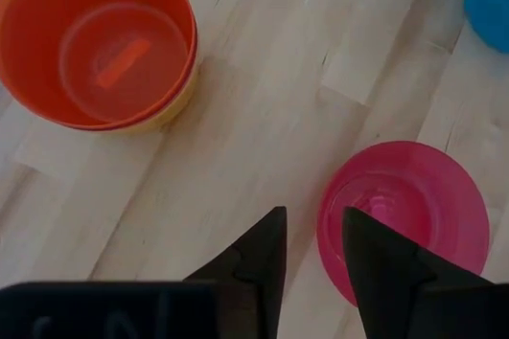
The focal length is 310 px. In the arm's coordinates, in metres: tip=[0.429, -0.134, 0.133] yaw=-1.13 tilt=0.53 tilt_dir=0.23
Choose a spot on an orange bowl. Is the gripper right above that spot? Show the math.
Orange bowl: pixel (91, 56)
Where the gripper would land: (281, 223)
Offset right in the picture ≈ -0.143 m
Offset up in the picture ≈ 0.121 m
Picture right, in the arm's axes = (cos(yaw), sin(yaw)) = (cos(-1.13), sin(-1.13)) = (0.427, -0.904)
Picture up, in the arm's axes = (-sin(yaw), cos(yaw)) = (0.904, 0.427)
Move = offset right · picture right + offset up · picture up = -0.143 · (0.427, -0.904) + 0.121 · (0.904, 0.427) = (0.048, 0.181) m
New position = tip + move = (0.429, -0.134) + (0.048, 0.181) = (0.477, 0.047) m
Distance to move = √(0.048² + 0.181²) = 0.187 m
Lined up (within 0.02 m)? 0.187 ≥ 0.02, so no
